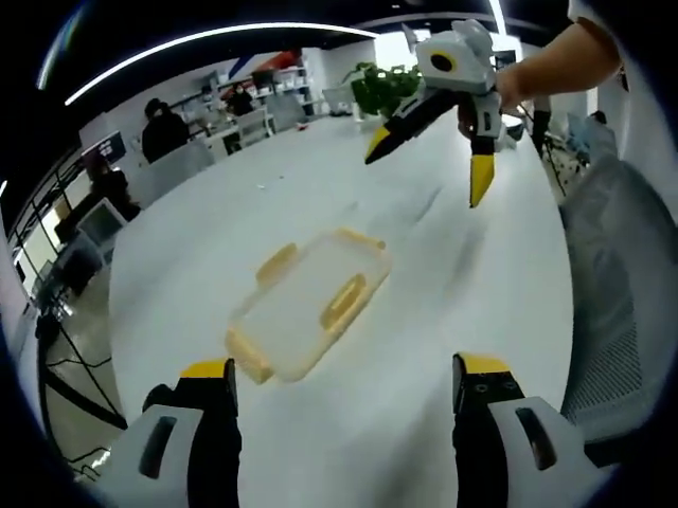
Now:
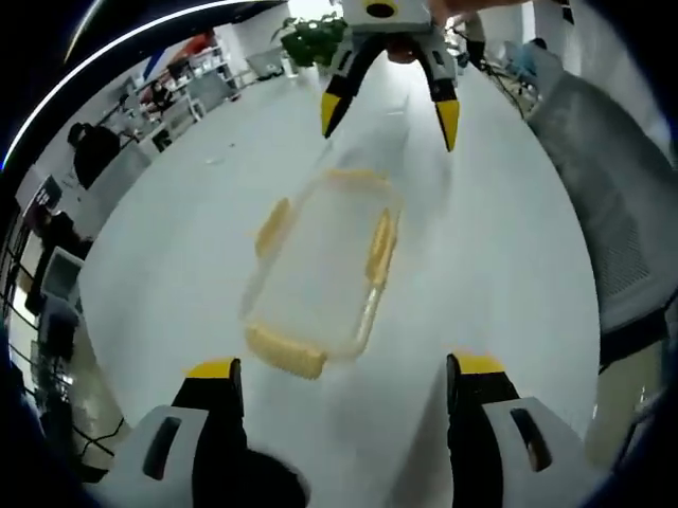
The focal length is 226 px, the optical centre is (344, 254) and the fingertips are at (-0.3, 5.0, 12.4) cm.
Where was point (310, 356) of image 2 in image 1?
[262, 366]
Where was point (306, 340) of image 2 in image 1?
[263, 353]
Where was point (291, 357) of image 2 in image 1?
[250, 361]
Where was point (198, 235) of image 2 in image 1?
[224, 248]
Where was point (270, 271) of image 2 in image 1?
[262, 299]
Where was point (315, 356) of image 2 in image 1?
[264, 367]
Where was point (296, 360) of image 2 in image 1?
[252, 365]
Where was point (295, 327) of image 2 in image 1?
[261, 343]
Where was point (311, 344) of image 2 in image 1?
[265, 358]
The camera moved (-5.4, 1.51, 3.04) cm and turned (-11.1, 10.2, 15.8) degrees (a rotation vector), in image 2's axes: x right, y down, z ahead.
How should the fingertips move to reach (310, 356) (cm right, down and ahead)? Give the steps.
Same point in image 1: (262, 366)
Lens distortion: too large to triangulate
Depth by eye ≈ 13.6 cm
Right of the camera ≈ -2.2 cm
Down from the camera ≈ 6.7 cm
From the fingertips = (right, down, depth) − fingertips = (-2.2, 6.7, 13.6) − (-0.3, 5.0, 12.4) = (-1.9, 1.7, 1.2) cm
Between the fingers? maybe
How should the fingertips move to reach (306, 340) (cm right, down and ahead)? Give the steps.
Same point in image 1: (263, 353)
Lens distortion: large, but it mostly cancels out here
With the camera's turn undone = (263, 353) rotated by (11.1, -10.2, -15.8) degrees = (248, 333)
Shift in x = 248 − 306 = -58 px
Pixels from centre = 248 − 344 = -96 px
Depth = (focal length × move right − pixels from centre × move ahead) / shift = (226 × (-5.4) − (-96) × 3.04) / (-58) = (-1220.4 − (-291.84)) / (-58) = -928.56 / (-58) = 16.0 cm
Right of the camera ≈ -2.9 cm
Down from the camera ≈ 6.5 cm
From the fingertips = (right, down, depth) − fingertips = (-2.9, 6.5, 16.0) − (-0.3, 5.0, 12.4) = (-2.6, 1.5, 3.6) cm
Between the fingers? no
